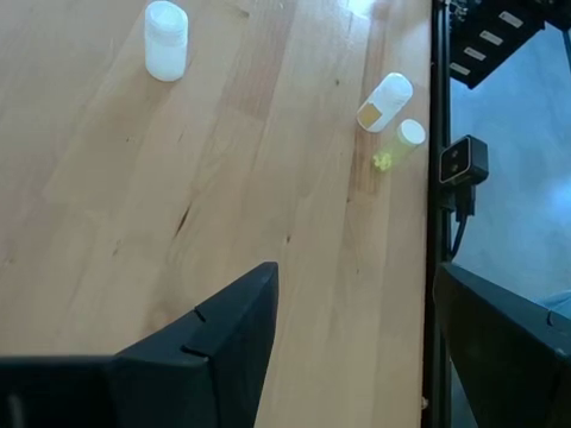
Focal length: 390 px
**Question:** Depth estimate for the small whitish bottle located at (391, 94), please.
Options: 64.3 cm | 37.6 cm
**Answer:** 37.6 cm

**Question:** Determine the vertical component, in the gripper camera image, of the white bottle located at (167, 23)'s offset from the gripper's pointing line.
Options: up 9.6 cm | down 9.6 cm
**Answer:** up 9.6 cm

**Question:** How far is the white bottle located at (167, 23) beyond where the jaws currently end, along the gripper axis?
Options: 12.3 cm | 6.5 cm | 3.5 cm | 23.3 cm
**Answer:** 23.3 cm

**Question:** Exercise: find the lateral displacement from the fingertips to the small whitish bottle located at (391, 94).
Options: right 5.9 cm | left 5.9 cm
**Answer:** right 5.9 cm

